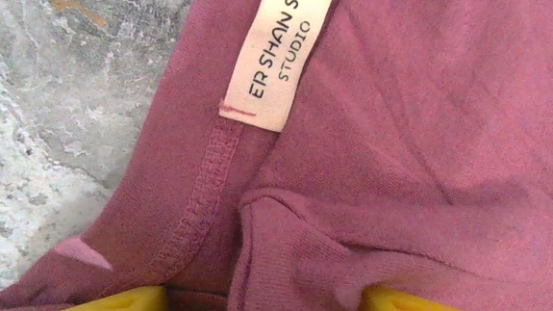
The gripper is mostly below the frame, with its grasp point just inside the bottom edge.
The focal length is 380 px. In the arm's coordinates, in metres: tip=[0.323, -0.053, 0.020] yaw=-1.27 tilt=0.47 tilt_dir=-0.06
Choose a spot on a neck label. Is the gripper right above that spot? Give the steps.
Neck label: pixel (279, 54)
Spot straight below the gripper: (262, 307)
Error right in the image ≈ 0.005 m
Error up in the image ≈ 0.062 m
Image right, in the arm's axes = (cos(yaw), sin(yaw)) = (cos(-1.27), sin(-1.27)) = (0.296, -0.955)
Image up, in the arm's axes = (-sin(yaw), cos(yaw)) = (0.955, 0.296)
Move = error right × image right + error up × image up = 0.005 × (0.296, -0.955) + 0.062 × (0.955, 0.296) = (0.061, 0.014) m
Goal = tip + move = (0.323, -0.053) + (0.061, 0.014) = (0.384, -0.039) m
Length of the move = √(0.061² + 0.014²) = 0.063 m
Lined up (within 0.02 m)? 0.063 ≥ 0.02, so no
